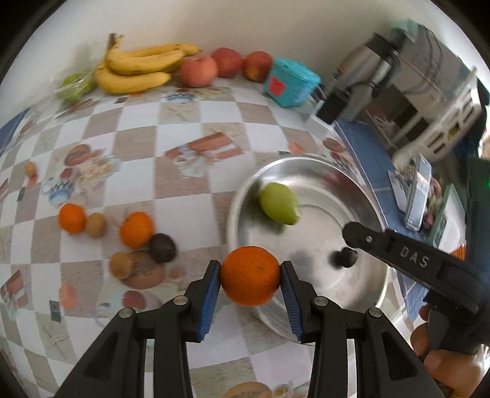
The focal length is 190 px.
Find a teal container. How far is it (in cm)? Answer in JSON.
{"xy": [291, 83], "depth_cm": 27.0}
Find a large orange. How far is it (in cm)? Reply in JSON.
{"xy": [250, 276], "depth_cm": 10.2}
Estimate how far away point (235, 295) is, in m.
0.105
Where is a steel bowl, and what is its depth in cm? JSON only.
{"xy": [361, 196], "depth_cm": 24.3}
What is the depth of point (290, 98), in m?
0.301
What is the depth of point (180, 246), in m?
0.178
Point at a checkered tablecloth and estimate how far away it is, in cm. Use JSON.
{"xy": [184, 129], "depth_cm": 23.5}
